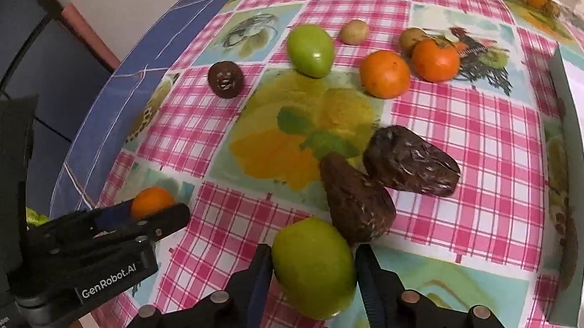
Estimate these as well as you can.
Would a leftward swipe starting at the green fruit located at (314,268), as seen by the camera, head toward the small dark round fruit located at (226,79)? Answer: yes
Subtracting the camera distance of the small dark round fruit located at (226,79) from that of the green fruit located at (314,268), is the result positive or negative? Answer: negative
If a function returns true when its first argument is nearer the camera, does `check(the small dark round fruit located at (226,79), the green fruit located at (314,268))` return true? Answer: no
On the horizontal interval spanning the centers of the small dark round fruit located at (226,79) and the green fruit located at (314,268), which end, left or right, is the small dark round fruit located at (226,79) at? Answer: left
